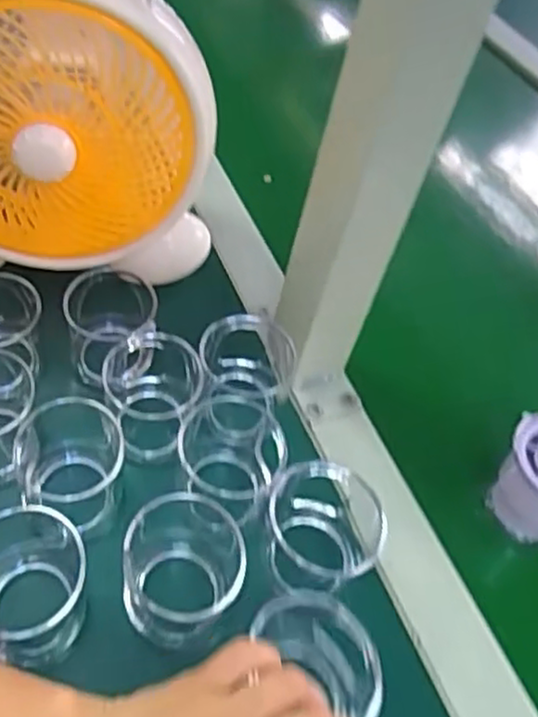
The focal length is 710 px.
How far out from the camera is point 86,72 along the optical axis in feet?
1.526

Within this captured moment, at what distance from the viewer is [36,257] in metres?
0.492

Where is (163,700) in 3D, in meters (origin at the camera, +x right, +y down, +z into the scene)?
(-0.049, 0.139, 0.330)

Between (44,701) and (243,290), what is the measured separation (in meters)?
0.315

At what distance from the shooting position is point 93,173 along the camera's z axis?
443 millimetres

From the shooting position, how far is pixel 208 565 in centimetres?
42.0

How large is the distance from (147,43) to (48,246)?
16.9 cm

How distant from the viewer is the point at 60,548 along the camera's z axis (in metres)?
0.409

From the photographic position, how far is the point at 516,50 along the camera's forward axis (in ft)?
2.394

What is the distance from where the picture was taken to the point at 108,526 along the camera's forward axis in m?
0.421

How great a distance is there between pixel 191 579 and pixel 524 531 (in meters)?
0.201

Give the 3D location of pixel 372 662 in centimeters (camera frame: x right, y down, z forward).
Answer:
(4.1, 12.9, 35.8)

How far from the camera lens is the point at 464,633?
43.0 cm

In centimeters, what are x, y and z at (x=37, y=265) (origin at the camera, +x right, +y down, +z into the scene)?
(-17.2, -7.0, 49.6)

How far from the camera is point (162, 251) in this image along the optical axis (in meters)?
0.508
